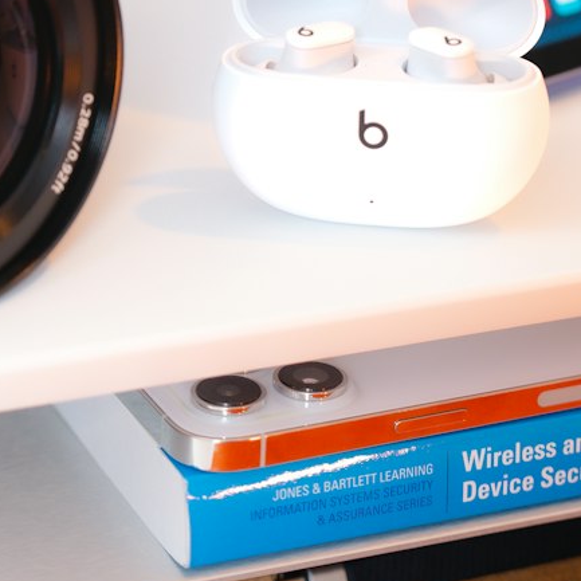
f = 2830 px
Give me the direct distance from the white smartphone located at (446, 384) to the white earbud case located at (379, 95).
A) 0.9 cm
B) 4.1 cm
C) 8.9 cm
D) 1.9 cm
C) 8.9 cm
